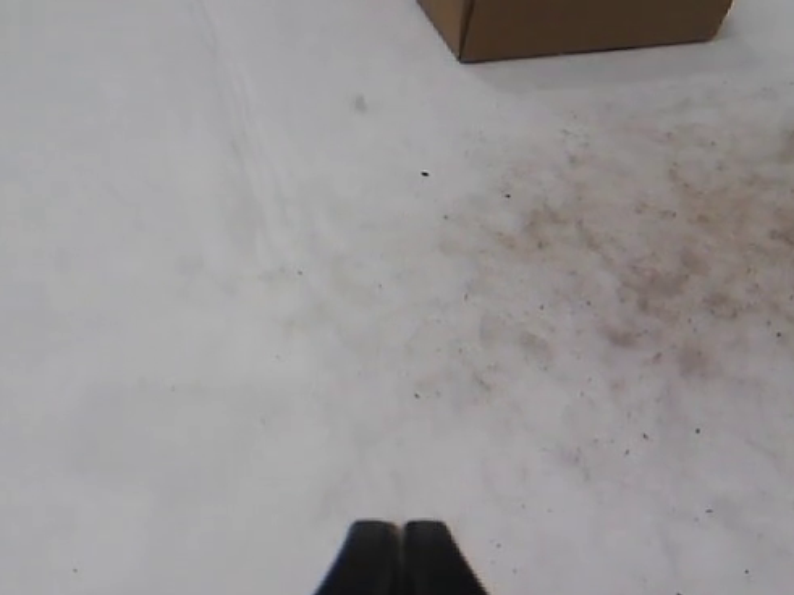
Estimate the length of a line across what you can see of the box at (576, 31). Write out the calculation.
Actual size ≈ 15.3 cm
Edge pixels: (439, 31), (717, 31)
Size in the image = 717 - 439 = 278 px
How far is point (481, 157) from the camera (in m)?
0.344
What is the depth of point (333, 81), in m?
0.369
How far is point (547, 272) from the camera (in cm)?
30.1
